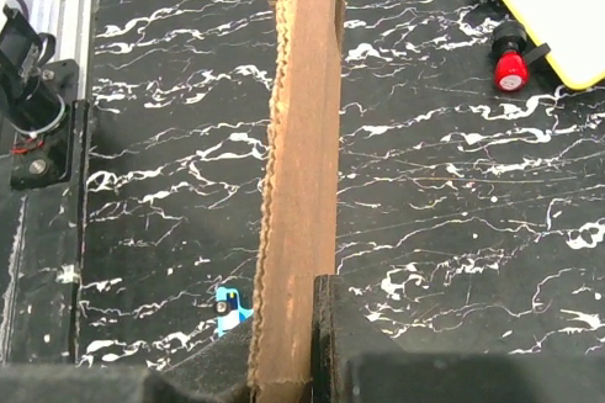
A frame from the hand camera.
Looking at the small red knob, how wide is it, in millimeters? About 34 mm.
